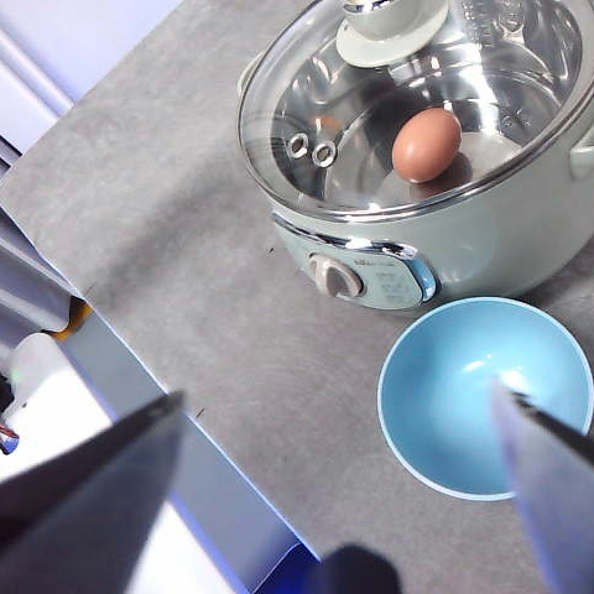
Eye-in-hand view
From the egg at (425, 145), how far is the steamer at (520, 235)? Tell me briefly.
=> Roughly 10.6 cm.
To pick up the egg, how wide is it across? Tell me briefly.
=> Close to 5.5 cm.
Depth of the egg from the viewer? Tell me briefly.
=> It's 38.7 cm away.
